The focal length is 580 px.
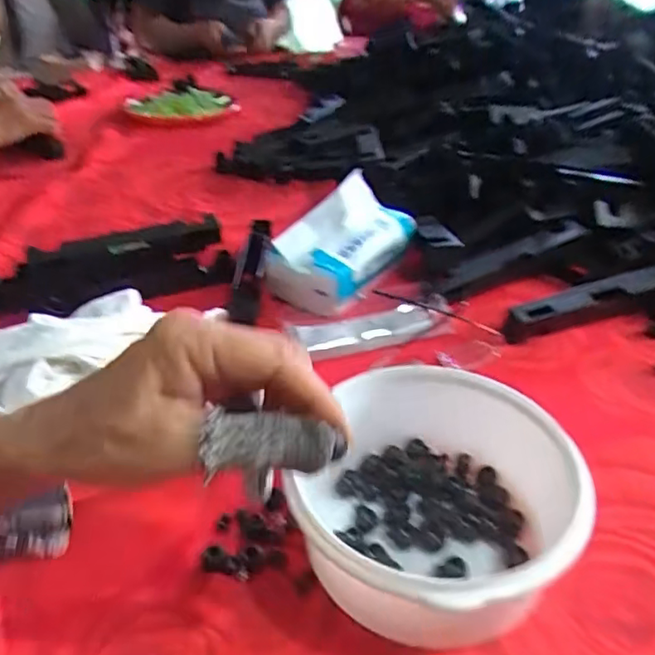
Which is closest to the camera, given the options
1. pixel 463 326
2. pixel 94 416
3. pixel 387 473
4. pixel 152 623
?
pixel 94 416

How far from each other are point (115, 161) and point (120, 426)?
856 mm

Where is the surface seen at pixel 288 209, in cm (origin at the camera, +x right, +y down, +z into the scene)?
(-5.7, -17.4, 86.0)

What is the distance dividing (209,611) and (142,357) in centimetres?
19.1

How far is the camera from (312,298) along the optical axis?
591 mm

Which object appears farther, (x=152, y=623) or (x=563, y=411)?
(x=563, y=411)

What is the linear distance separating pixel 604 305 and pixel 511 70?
51.3 centimetres

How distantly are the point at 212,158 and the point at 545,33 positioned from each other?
511 millimetres

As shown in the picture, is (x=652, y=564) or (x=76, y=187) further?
(x=76, y=187)

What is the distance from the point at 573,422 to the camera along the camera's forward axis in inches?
17.61

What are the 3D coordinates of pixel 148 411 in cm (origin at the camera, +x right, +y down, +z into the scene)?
(-6.6, 3.1, 21.6)

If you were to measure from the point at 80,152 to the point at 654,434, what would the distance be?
941 mm

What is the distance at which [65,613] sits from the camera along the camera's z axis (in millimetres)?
334

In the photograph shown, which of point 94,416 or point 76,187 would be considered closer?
point 94,416

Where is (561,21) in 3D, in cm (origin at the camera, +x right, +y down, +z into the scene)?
(31.8, -41.4, 79.2)

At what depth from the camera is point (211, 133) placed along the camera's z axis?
1044mm

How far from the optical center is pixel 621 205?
24.75 inches

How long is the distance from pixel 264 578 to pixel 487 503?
151 mm

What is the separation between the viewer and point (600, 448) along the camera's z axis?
430 mm

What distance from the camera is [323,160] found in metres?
0.89

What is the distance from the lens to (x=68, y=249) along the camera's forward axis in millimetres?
598

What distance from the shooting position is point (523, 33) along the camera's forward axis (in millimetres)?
871

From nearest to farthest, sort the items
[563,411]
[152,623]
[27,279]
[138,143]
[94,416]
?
[94,416]
[152,623]
[563,411]
[27,279]
[138,143]
